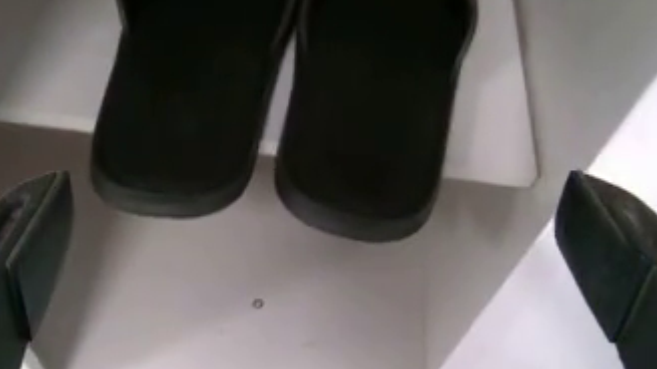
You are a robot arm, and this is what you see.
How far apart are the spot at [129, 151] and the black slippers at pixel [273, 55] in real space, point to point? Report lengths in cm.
9 centimetres.
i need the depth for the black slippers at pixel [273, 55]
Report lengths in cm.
33 centimetres.
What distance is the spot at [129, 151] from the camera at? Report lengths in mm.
300 millimetres.
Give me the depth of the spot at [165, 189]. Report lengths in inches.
12 inches.
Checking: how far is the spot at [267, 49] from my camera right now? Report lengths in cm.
33 centimetres.
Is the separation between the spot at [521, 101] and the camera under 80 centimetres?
Yes.
